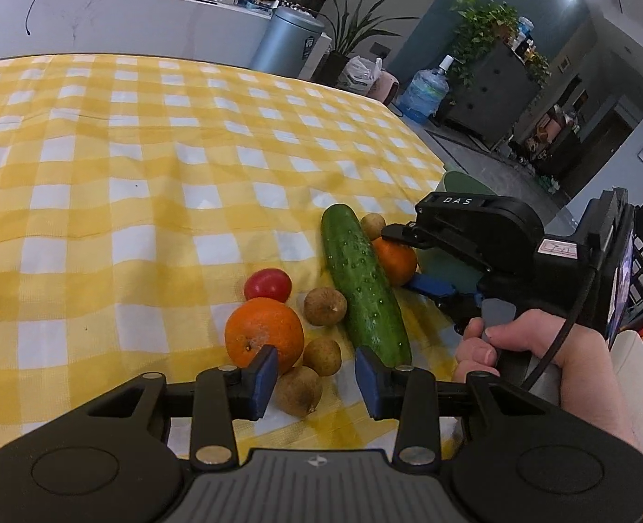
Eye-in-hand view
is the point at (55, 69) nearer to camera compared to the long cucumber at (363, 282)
No

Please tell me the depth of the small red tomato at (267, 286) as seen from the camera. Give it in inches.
8.4

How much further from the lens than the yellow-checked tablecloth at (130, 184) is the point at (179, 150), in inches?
2.2

